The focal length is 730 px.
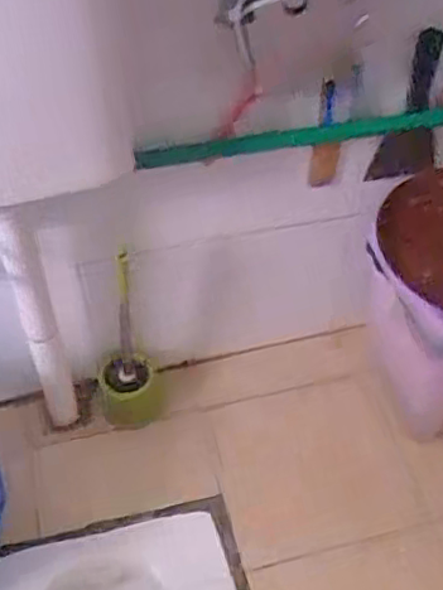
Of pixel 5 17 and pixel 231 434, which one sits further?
pixel 231 434

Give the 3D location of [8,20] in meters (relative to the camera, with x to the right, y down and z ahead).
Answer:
(-0.259, -0.331, 0.878)

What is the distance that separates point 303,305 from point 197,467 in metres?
0.39

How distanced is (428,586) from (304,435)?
35.1 cm

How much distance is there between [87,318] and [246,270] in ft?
0.96

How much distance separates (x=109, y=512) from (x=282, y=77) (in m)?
0.91

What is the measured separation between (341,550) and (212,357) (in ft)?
1.47

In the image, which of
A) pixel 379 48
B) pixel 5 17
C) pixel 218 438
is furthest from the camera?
pixel 218 438

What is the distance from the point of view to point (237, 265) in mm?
1276

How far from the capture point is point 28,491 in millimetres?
1356

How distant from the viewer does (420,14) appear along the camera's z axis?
99.4 centimetres

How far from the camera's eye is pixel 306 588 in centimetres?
111.1

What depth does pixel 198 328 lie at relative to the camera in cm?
135.1

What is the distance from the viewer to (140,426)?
1390 millimetres

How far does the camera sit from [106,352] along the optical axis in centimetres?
129.1

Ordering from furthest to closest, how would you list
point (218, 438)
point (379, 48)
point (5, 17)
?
point (218, 438) > point (379, 48) > point (5, 17)

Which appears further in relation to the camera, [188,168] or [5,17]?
[188,168]

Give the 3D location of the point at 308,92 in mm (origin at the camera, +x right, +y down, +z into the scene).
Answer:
(120, -282, 1029)

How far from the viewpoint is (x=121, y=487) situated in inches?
56.07

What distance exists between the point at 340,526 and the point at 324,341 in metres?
0.40

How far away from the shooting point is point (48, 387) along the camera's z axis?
1.29 meters

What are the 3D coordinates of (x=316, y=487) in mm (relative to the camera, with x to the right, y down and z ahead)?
(162, 334, 1256)

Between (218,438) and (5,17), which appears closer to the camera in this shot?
(5,17)
